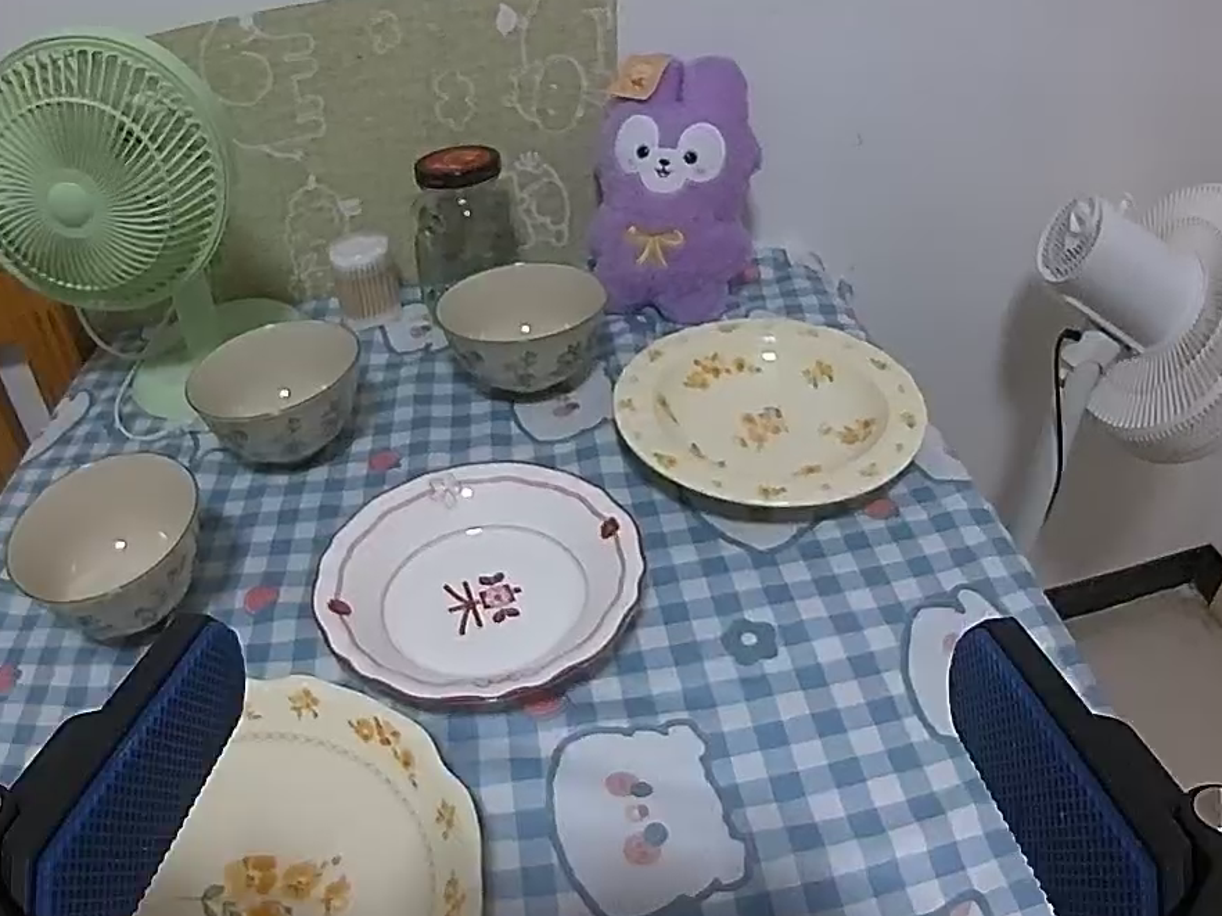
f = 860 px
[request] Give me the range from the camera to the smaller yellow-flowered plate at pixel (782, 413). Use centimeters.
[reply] roughly 57.8 cm
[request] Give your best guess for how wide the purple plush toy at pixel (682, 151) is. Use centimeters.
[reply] roughly 12.0 cm
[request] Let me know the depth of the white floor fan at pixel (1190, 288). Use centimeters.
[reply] roughly 65.3 cm
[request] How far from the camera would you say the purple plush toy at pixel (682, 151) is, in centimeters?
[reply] roughly 66.3 cm
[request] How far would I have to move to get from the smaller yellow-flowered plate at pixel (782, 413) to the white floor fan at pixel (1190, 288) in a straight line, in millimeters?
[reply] roughly 446 mm
